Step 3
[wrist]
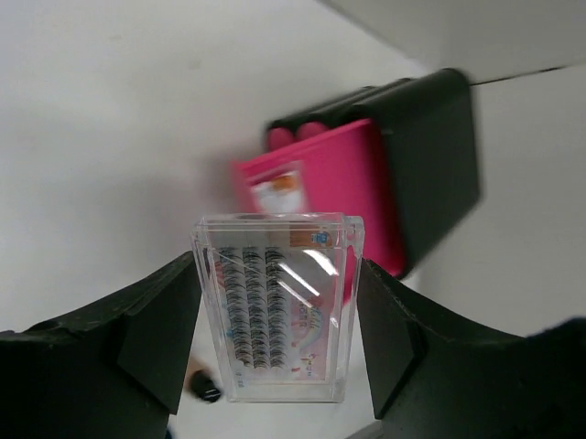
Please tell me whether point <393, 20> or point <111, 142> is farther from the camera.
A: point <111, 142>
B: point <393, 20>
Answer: B
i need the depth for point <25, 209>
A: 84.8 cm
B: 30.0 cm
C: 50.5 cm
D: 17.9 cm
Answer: B
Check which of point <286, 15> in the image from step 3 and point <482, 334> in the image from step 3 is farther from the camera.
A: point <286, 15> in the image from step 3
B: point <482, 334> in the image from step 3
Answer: A
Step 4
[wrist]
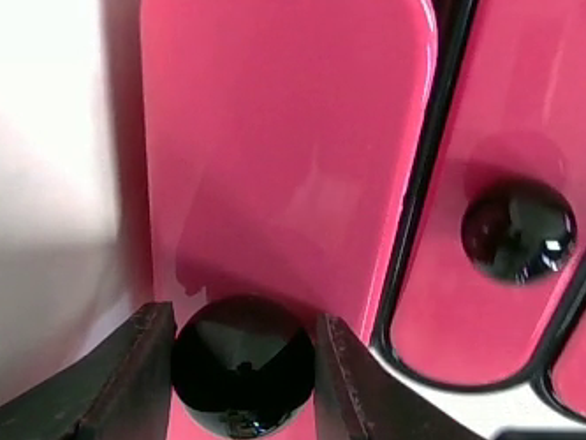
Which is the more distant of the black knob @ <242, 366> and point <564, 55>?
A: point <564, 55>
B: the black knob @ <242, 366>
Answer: A
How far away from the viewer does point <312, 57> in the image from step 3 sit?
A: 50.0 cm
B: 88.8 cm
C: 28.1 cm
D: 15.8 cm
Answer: A
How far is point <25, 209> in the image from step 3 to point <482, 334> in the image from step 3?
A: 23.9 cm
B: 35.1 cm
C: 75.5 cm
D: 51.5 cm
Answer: B
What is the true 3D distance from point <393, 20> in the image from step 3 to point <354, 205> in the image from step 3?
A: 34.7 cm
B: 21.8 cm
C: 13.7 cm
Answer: A
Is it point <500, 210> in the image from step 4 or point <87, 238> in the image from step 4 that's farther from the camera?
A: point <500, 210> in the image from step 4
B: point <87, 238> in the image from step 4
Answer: A
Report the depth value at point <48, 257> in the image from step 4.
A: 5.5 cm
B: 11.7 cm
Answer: B
